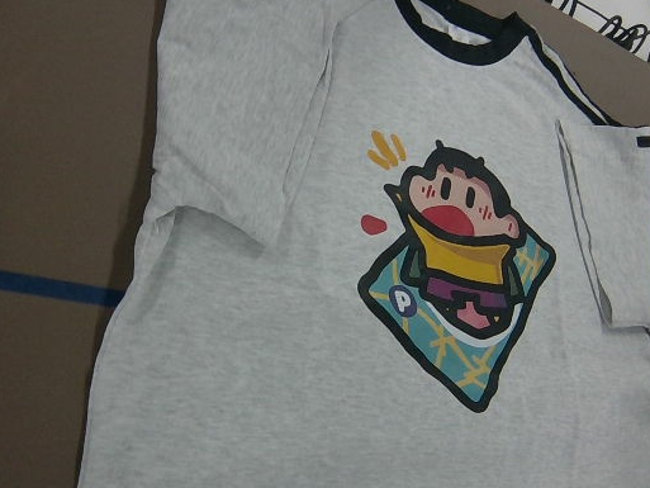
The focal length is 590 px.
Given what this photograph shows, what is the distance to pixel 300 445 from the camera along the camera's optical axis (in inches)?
14.13

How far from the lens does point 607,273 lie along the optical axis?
0.566 metres

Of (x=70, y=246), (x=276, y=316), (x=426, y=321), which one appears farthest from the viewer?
(x=426, y=321)

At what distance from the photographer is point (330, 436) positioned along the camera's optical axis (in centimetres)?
37.1

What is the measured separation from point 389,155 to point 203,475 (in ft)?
0.865

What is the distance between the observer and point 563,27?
0.650 meters

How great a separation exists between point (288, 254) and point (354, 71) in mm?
167

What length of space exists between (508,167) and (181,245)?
0.318 meters

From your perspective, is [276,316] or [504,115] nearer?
[276,316]

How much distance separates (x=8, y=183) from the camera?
1.007 feet

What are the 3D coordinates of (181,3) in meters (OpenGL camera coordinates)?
(-0.095, 0.161, -0.388)

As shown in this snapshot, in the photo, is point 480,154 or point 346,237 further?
point 480,154

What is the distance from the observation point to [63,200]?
0.320 metres

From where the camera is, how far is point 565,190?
56.8cm

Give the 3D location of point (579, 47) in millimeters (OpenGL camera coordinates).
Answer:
(285, 220, -657)

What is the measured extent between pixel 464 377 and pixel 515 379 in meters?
0.054

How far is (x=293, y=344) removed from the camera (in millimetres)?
373

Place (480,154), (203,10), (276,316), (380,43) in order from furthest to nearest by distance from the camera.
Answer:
(480,154), (380,43), (203,10), (276,316)

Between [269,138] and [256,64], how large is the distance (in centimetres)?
5.7

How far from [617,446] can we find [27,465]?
1.535 feet

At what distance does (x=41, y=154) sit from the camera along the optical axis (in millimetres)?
319

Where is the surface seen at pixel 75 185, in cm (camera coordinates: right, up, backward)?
(-13.9, 3.2, -32.5)

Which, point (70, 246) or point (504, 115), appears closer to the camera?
point (70, 246)
